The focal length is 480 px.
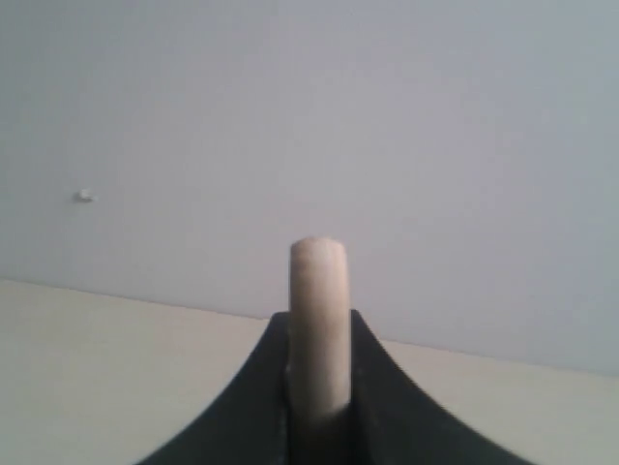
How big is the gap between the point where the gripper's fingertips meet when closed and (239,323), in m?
0.47

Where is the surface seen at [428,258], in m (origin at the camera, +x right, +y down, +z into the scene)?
(0.136, 0.049, 0.534)

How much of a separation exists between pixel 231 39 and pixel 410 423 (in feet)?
1.59

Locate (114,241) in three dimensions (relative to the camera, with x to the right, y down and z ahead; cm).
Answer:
(-23.4, 3.4, 58.1)

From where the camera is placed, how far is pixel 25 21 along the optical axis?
52.7 centimetres

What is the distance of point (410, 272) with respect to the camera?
0.54 metres

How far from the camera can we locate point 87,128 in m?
0.55

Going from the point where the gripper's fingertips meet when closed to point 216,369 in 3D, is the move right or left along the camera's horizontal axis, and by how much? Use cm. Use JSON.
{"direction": "left", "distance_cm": 9.4}

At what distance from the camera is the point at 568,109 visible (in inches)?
18.26

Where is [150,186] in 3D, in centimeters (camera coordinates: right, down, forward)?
(-18.3, -3.2, 55.6)

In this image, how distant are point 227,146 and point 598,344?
47.0cm

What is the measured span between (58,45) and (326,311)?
56.0 cm

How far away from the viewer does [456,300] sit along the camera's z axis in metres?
0.54

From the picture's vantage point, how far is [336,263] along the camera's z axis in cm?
8.9

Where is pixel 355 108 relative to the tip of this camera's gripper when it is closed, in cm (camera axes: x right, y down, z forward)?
(4.8, -14.3, 37.7)

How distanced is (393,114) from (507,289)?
0.762ft

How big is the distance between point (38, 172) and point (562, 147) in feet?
1.90

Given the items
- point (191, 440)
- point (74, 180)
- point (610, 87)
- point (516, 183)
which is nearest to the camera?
point (191, 440)

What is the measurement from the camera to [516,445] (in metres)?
0.43

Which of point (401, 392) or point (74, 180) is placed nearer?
point (401, 392)

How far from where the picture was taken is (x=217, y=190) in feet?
1.79

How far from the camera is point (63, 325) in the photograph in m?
0.53

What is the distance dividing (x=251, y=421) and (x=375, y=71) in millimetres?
450

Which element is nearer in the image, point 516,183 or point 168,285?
point 516,183

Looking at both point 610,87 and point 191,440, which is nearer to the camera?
point 191,440

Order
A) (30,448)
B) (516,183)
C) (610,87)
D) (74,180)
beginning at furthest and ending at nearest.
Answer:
(74,180) → (516,183) → (610,87) → (30,448)

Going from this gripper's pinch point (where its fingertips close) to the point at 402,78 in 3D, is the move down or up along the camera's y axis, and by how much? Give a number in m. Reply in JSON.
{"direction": "up", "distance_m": 0.169}
